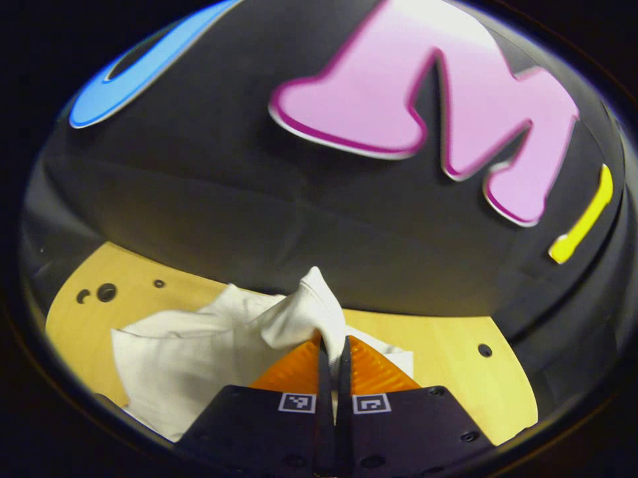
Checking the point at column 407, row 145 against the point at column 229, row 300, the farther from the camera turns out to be the point at column 229, row 300.
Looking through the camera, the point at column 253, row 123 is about 0.15 m away.
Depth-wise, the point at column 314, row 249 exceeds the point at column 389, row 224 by 0.05 m.
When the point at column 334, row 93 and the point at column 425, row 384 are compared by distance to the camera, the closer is the point at column 334, row 93.
